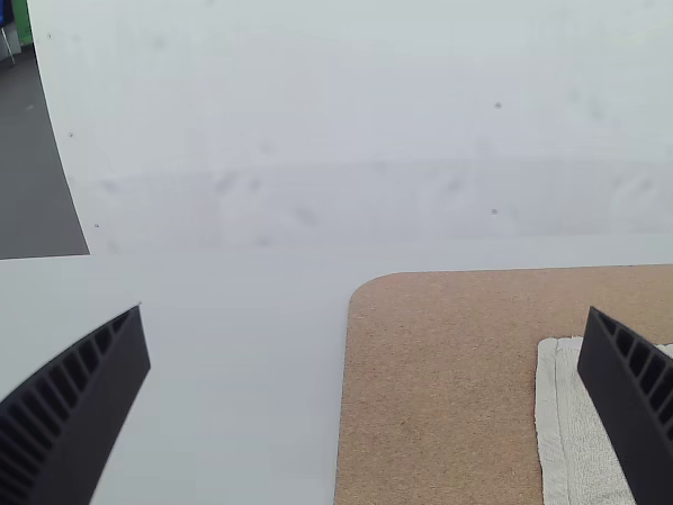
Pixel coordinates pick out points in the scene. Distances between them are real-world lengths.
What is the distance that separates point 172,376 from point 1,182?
7.625 ft

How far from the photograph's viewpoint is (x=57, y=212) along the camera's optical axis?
78.28 inches

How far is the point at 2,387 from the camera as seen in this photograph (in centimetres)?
38.5

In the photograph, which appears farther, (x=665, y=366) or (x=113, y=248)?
(x=113, y=248)

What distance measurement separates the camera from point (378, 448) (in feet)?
1.083

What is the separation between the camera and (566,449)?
1.015 ft

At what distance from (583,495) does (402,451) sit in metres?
0.105

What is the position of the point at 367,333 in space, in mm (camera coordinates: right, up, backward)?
(20, -53, -408)

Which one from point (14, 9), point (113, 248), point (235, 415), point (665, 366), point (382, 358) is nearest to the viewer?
point (665, 366)

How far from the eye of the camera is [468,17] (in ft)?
2.078

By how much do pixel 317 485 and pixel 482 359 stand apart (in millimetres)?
133

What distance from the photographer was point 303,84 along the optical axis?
0.697 m

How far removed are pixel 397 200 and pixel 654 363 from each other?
68.7cm

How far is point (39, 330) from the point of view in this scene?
0.438m

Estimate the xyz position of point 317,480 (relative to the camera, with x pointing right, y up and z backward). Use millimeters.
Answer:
(-11, -123, -317)

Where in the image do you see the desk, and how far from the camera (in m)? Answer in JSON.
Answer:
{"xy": [229, 390], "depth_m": 0.377}

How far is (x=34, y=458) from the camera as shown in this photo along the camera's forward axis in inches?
3.33

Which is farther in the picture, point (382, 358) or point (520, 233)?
point (520, 233)
